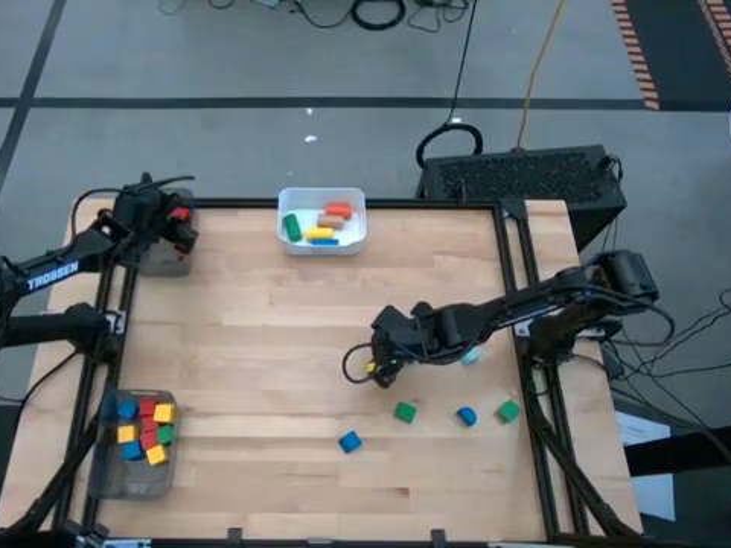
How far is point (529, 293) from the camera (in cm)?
70.0
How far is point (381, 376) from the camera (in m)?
0.89
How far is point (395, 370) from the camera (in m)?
0.90
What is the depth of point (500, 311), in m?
0.72
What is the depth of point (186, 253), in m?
1.00
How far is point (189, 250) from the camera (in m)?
1.00
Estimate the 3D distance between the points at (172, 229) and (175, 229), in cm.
1.3
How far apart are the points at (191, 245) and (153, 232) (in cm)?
8.2
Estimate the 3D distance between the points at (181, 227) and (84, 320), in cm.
25.5
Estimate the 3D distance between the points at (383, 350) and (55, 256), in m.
0.55
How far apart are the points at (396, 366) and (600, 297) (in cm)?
37.5
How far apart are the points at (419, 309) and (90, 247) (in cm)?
60.4
